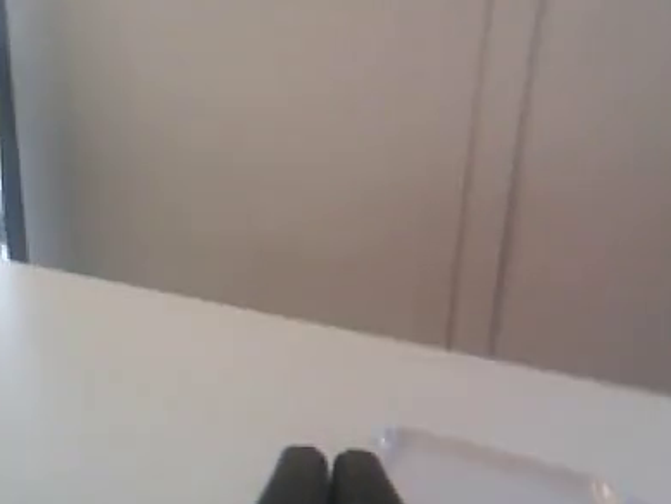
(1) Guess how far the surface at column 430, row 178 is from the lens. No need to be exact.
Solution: 43 in from the camera.
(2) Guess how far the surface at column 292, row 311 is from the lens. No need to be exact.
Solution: 46 in from the camera.
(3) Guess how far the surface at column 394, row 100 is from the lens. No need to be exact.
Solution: 43 in from the camera.
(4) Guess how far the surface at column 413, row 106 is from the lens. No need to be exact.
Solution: 42 in from the camera.
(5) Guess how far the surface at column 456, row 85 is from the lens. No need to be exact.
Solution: 41 in from the camera.
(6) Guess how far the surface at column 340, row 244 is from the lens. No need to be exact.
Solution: 47 in from the camera.
